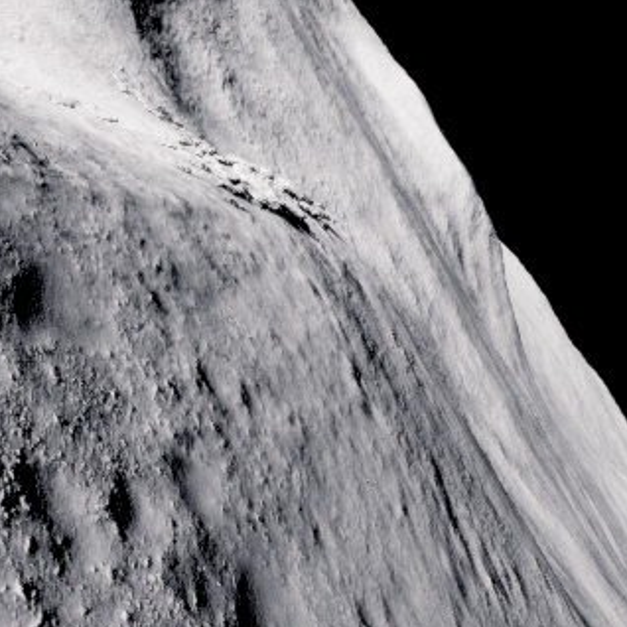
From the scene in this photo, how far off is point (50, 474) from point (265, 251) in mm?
12523

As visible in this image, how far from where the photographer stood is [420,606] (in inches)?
437

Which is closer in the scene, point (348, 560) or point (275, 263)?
point (348, 560)

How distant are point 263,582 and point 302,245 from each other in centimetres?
1624

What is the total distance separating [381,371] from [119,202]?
11604 millimetres

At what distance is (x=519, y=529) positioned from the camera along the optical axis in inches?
1056

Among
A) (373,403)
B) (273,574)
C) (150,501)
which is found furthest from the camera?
(373,403)

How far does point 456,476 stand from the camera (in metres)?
20.9

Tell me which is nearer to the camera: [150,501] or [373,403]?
[150,501]

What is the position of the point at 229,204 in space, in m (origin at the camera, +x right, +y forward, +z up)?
(-2.51, 18.75, 3.05)

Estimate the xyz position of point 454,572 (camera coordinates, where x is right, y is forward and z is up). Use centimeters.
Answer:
(319, 1422, -598)

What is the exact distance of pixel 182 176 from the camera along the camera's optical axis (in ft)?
62.2

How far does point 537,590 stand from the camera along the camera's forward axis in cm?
2217

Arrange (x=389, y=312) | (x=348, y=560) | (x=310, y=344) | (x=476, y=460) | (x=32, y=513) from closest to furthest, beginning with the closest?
(x=32, y=513), (x=348, y=560), (x=310, y=344), (x=476, y=460), (x=389, y=312)

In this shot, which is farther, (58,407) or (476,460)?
(476,460)

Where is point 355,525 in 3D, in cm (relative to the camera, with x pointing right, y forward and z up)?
(71, 1057, -367)

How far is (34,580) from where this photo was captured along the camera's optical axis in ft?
13.9

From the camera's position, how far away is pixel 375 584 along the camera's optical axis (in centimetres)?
984

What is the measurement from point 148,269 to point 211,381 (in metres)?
2.01

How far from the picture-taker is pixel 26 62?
44.3 meters

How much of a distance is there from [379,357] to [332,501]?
1088 centimetres

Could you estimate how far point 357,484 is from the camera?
11.9 metres

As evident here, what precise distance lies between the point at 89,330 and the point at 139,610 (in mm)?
3262
